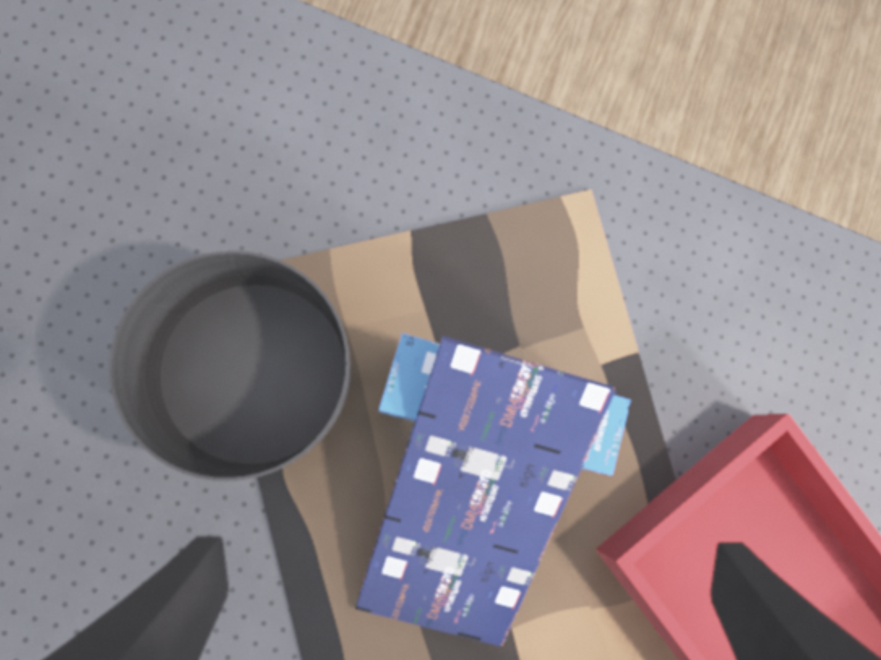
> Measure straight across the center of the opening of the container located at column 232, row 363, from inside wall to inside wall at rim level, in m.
0.10 m
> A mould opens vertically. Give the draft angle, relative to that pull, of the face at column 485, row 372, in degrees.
60 degrees
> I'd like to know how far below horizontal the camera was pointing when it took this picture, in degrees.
80 degrees
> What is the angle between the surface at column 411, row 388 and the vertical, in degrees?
90 degrees
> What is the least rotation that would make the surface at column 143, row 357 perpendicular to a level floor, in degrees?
3 degrees
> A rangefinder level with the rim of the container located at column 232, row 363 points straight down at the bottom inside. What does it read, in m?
0.05 m
